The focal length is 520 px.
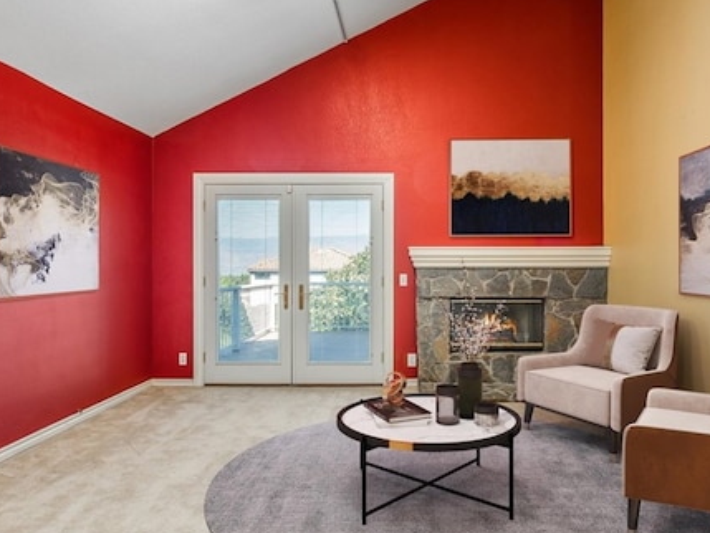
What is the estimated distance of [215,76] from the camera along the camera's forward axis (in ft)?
16.0

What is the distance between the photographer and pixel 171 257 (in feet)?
18.2

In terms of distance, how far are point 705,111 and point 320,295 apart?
3.65 m

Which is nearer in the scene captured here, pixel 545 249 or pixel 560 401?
pixel 560 401

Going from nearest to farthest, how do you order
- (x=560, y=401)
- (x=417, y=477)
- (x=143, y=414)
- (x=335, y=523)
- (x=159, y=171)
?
(x=335, y=523)
(x=417, y=477)
(x=560, y=401)
(x=143, y=414)
(x=159, y=171)

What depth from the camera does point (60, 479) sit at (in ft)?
10.6

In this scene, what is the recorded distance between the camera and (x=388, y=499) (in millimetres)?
2735

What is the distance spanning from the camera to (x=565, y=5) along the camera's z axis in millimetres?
4997

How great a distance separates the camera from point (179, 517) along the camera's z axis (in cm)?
267

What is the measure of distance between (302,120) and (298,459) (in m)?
3.35

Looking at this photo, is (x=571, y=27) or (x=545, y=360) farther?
(x=571, y=27)

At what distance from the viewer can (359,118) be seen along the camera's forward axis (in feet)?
17.3

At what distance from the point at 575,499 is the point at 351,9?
14.0ft

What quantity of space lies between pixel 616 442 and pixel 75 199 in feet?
14.4

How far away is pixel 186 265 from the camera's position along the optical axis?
5510 millimetres

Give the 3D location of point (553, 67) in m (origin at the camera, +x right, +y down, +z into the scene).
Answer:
(1.98, -1.99, 5.01)

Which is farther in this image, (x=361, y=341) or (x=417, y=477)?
(x=361, y=341)

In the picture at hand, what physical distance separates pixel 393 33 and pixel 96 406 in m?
4.37

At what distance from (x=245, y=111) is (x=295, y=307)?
2028mm

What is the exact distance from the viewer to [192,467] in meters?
3.33

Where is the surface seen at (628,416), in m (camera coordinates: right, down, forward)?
(1.73, 0.95, 3.11)

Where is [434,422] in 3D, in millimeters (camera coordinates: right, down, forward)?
(415, 806, 2632)

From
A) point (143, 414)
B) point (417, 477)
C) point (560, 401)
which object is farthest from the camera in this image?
point (143, 414)
